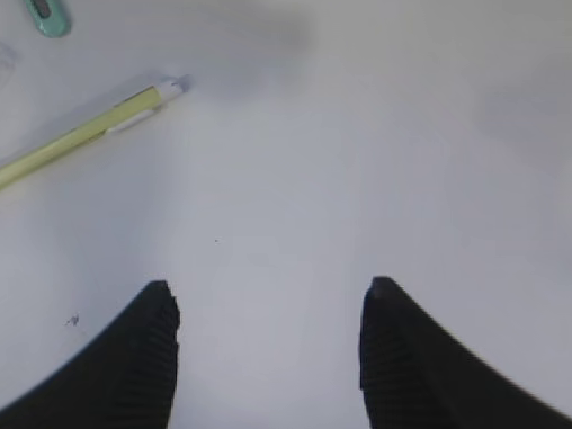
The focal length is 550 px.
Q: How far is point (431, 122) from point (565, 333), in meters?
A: 0.157
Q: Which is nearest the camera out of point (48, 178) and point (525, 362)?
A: point (48, 178)
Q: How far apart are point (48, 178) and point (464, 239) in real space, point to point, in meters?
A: 0.244
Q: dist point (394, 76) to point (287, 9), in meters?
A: 0.073
